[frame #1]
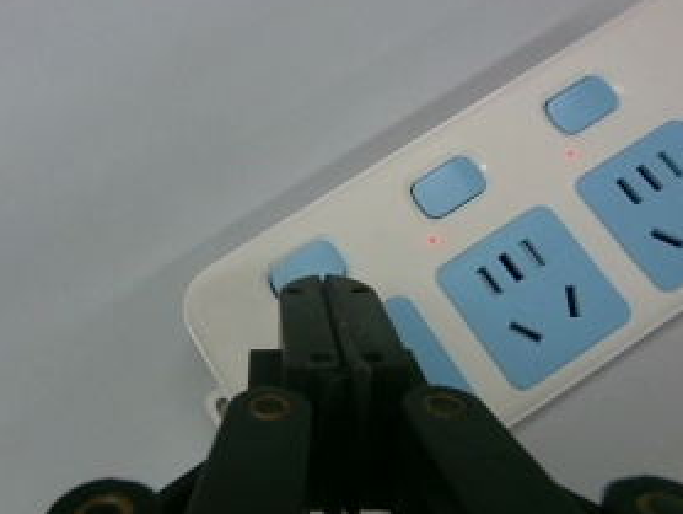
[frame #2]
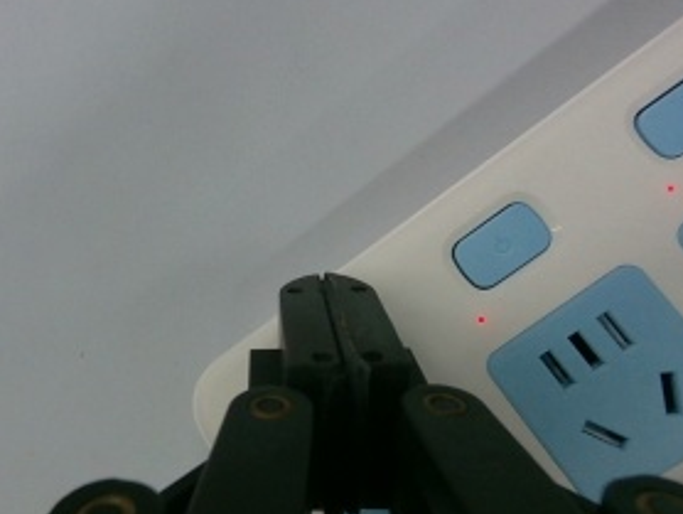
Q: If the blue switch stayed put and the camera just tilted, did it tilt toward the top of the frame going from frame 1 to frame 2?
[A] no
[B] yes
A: [B] yes
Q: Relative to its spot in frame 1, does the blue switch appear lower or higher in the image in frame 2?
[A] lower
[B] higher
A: [A] lower
